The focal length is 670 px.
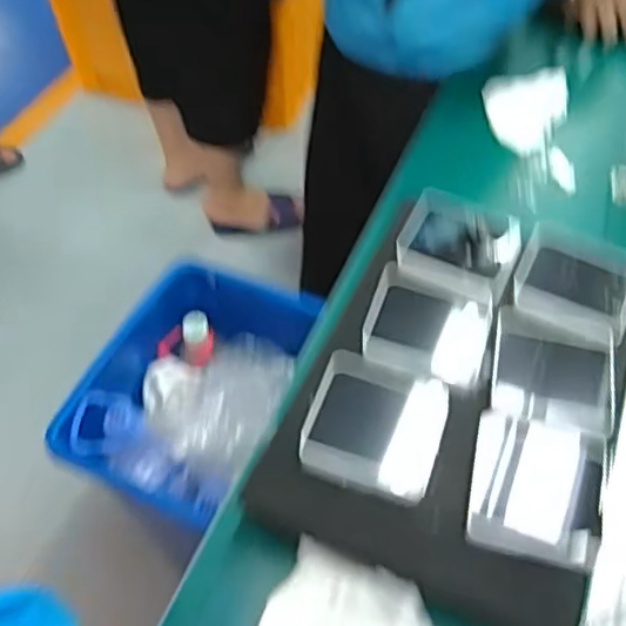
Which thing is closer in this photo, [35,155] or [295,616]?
[295,616]

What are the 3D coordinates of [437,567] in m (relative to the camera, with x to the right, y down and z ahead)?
(0.094, 0.189, 0.495)

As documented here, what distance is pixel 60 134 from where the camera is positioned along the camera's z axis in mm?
1957

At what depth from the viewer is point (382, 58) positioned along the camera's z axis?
92.7cm

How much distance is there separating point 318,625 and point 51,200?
164.8 cm

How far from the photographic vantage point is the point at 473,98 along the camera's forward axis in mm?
882

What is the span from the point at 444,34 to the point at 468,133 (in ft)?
0.41

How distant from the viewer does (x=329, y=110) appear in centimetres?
104.6

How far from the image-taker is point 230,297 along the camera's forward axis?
0.94m

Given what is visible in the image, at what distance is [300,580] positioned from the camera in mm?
524

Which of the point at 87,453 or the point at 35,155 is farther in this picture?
the point at 35,155

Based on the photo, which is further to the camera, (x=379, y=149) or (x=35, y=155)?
(x=35, y=155)

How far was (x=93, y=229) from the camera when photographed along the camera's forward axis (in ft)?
6.08

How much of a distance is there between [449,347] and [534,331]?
0.262ft

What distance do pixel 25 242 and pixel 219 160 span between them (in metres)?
0.55

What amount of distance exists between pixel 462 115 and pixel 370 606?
2.064 ft

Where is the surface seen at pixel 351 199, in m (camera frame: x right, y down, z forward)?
(0.065, -0.179, 1.050)

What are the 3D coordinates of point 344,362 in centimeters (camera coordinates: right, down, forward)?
(2.8, 3.9, 54.7)

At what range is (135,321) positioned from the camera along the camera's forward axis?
941mm

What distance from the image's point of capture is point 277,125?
2.03 metres

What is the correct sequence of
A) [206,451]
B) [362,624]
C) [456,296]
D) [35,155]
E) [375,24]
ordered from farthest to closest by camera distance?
[35,155]
[375,24]
[206,451]
[456,296]
[362,624]

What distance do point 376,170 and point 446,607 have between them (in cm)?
66.3

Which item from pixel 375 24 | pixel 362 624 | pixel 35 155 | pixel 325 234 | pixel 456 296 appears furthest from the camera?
pixel 35 155
